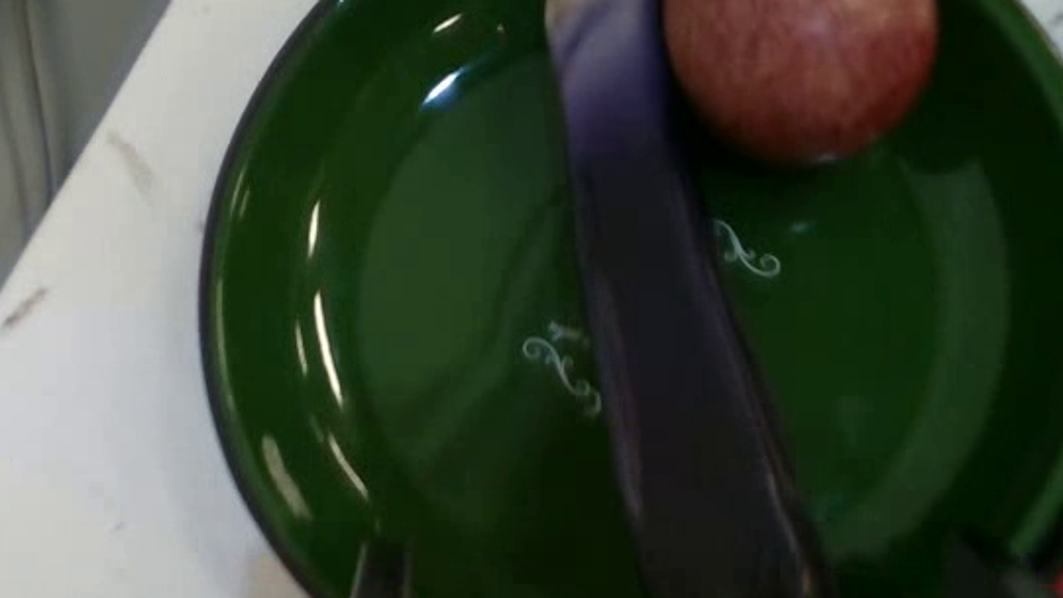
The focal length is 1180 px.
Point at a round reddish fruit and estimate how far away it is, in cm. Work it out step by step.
Pixel: (798, 14)
Edges: (665, 28), (938, 28)
Size in pixels = 938 - 665 = 273 px
Actual size ≈ 6.3 cm
Depth = focal length · actual size / size in pixels = 1180 · 6.3 / 273 = 27.2 cm
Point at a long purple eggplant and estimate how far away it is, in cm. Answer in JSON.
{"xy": [676, 423], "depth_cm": 27.4}
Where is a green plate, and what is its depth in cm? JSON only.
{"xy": [390, 286], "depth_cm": 33.8}
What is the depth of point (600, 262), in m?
0.291
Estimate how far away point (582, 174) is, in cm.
30.0
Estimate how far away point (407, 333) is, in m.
0.334
